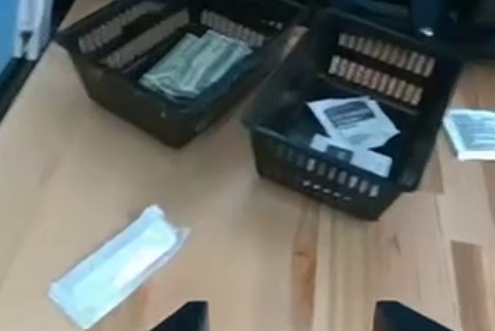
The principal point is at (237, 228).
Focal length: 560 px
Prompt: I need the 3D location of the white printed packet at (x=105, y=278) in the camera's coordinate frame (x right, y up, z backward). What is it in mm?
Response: [-83, -30, -321]

